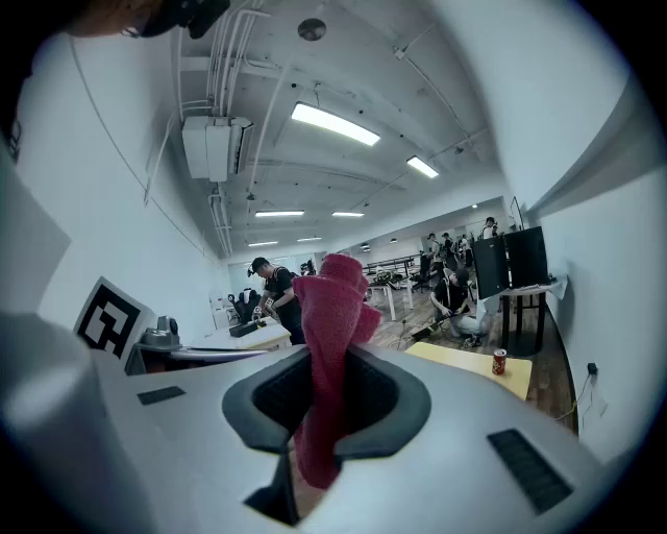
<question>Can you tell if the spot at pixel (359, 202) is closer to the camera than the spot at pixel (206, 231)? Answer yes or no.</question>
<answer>No</answer>
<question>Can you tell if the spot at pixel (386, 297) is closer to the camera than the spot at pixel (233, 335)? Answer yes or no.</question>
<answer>No</answer>
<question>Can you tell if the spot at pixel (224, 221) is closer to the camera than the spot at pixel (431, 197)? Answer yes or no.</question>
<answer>Yes</answer>
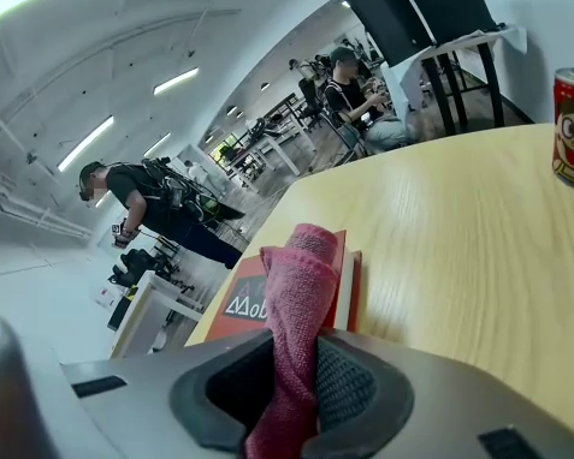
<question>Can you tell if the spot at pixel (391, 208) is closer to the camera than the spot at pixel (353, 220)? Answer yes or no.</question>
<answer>Yes</answer>
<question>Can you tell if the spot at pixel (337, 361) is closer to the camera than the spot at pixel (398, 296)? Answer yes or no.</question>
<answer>Yes</answer>
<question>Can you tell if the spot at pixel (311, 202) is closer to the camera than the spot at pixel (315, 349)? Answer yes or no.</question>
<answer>No</answer>
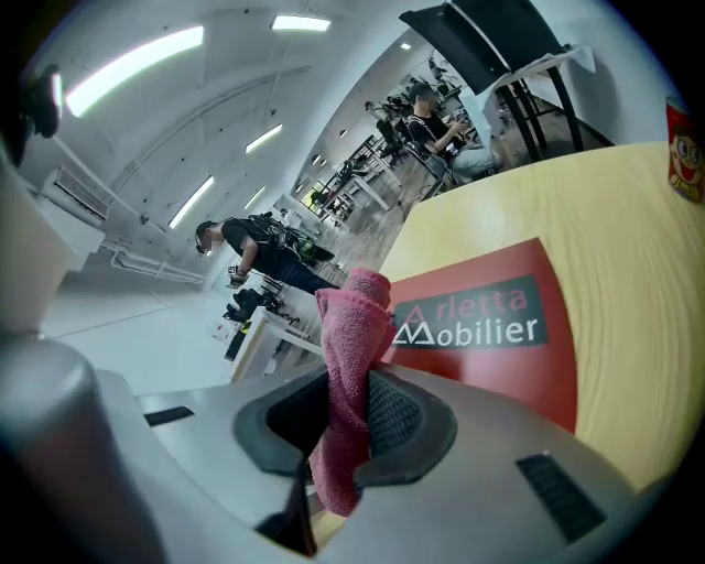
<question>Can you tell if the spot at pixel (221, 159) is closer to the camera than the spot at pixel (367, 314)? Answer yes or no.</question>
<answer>No</answer>
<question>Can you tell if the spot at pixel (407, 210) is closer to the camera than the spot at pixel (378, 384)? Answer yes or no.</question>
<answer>No</answer>
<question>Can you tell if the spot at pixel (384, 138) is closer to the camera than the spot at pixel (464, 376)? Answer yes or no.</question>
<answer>No</answer>
